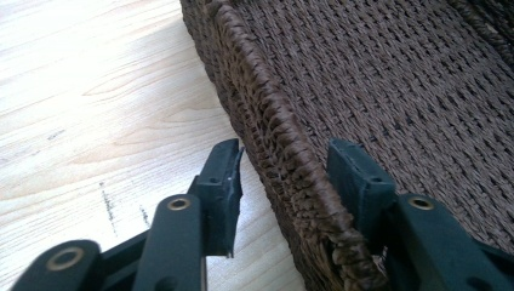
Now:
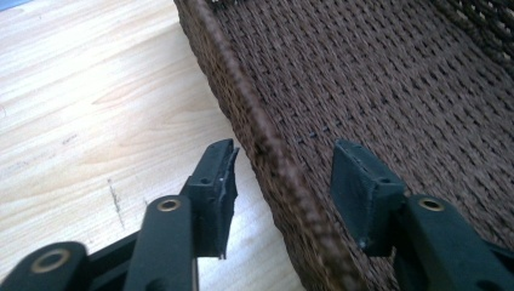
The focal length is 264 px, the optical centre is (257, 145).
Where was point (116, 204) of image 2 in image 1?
[109, 211]
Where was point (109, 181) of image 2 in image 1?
[101, 184]
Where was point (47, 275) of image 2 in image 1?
on the gripper
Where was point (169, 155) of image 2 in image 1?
[169, 158]
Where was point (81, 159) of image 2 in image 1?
[70, 158]
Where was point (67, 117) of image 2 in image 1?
[54, 108]
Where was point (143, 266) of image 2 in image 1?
on the gripper
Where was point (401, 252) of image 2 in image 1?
on the gripper
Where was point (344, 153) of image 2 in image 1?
on the gripper
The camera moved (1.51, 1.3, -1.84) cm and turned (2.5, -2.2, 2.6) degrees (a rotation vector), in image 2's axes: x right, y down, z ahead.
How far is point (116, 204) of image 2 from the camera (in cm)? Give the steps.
In image 1: (109, 211)
Lens distortion: small
With the camera's turn undone = (109, 211) rotated by (-2.5, 2.2, -2.6) degrees = (124, 228)
Disparity in y = 228 - 204 = 24 px
Pixels from centre = 228 - 145 = 83 px
Depth = (focal length · move down - pixels from centre · move ahead) / disparity = (264 · 1.3 - 83 · (-1.84)) / 24 = (343.2 - (-152.72)) / 24 = 495.92 / 24 = 20.7 cm
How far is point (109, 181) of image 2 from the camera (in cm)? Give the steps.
In image 1: (101, 184)
Lens distortion: small
With the camera's turn undone = (101, 184) rotated by (-2.5, 2.2, -2.6) degrees = (115, 202)
Disparity in y = 202 - 181 = 21 px
Pixels from centre = 202 - 145 = 57 px
Depth = (focal length · move down - pixels from centre · move ahead) / disparity = (264 · 1.3 - 57 · (-1.84)) / 21 = (343.2 - (-104.88)) / 21 = 448.08 / 21 = 21.3 cm
